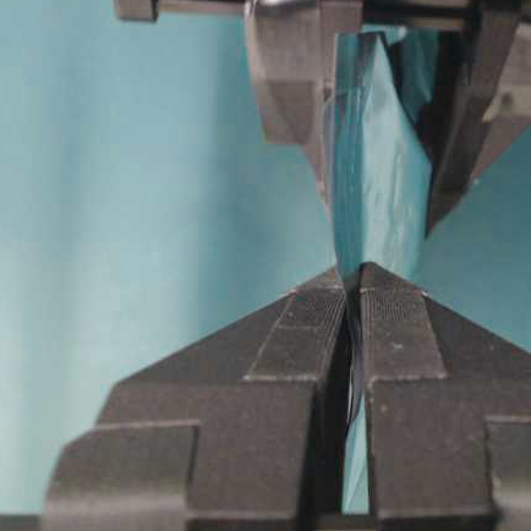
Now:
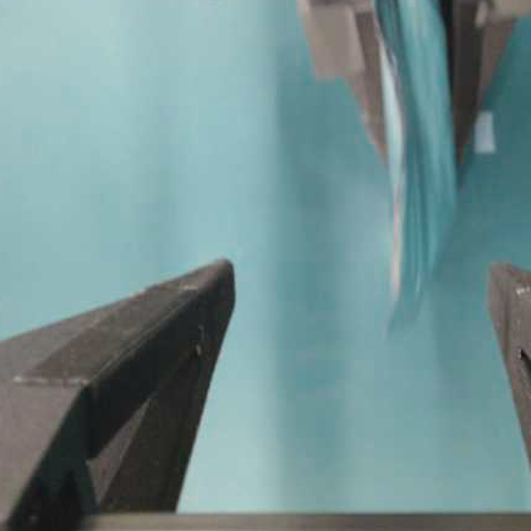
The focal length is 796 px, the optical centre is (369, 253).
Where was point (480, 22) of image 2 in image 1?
[488, 119]
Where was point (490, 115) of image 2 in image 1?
hidden
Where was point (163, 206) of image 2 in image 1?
[64, 193]
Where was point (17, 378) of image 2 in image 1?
on the gripper
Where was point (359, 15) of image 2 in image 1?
[327, 94]
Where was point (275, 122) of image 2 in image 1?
[212, 112]
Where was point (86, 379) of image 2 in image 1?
on the gripper
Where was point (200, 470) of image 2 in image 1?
hidden
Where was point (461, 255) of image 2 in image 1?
hidden
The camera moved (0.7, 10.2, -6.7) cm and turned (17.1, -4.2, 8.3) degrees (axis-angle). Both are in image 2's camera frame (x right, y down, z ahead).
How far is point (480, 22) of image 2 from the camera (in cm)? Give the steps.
Same point in image 1: (488, 119)
Lens distortion: small
Corrected for the turn = (488, 119) rotated by (-17.1, 4.2, -8.3) degrees = (544, 337)
Parallax in y = 337 - 22 = 315 px
Pixels from centre = 337 - 253 = 84 px
Depth = (focal length × move down - pixels from centre × move ahead) / parallax = (796 × 10.2 - 84 × (-6.7)) / 315 = (8119.2 - (-562.8)) / 315 = 8682 / 315 = 27.6 cm
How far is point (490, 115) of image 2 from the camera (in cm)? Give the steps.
Same point in image 1: hidden, so can't triangulate
Estimated depth ≈ 36.2 cm
